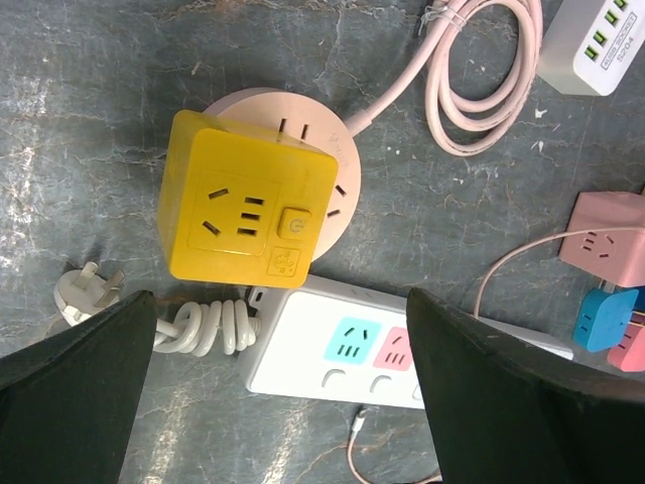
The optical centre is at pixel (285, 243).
Input: Estimate the camera-relative 3D coordinates of the white power strip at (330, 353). Units: mm. Axes: x right, y down, z forward.
Output: 29, 72, 285
Input: quick one: x, y, z of the blue plug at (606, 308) from the camera in mm? axes x right, y down, z forward.
Output: 299, 60, 401
